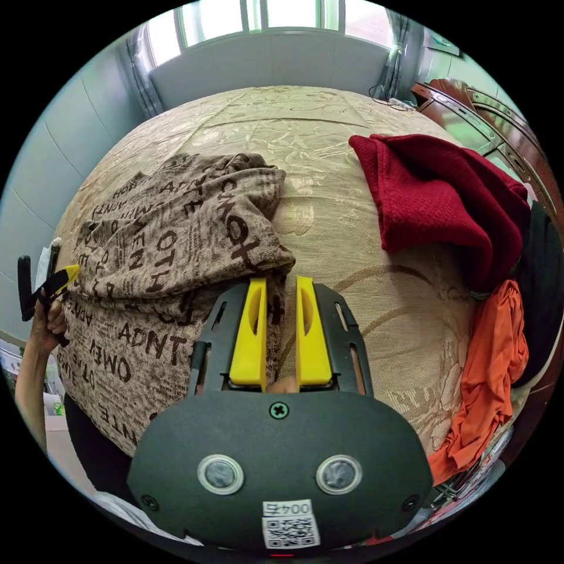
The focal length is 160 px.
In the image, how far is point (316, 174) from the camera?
29.1 centimetres

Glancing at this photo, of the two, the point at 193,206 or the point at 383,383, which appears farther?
the point at 193,206

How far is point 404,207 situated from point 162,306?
0.355 metres

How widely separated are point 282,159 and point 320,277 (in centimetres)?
29.5

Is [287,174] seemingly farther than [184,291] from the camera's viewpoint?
Yes

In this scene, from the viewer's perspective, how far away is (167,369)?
18.5cm

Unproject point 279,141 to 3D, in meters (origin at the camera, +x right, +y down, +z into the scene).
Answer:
(-0.006, -0.386, 0.336)

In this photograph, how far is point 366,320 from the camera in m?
0.207

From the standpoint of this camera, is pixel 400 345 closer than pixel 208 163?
Yes

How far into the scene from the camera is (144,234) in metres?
0.245

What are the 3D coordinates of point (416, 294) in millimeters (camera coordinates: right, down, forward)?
(220, 13, 214)

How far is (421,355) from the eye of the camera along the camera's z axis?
0.187m

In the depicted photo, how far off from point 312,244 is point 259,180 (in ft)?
0.461

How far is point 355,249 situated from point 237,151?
382 mm

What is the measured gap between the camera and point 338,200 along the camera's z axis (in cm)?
26.9

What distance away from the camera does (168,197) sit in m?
0.288

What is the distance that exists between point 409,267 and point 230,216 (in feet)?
0.950

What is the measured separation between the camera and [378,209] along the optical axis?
0.250m

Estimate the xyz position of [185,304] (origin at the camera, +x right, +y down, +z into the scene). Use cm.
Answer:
(-13.7, 2.5, 20.9)

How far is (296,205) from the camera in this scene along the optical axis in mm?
267

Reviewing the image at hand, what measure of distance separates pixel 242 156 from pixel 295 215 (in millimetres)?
170
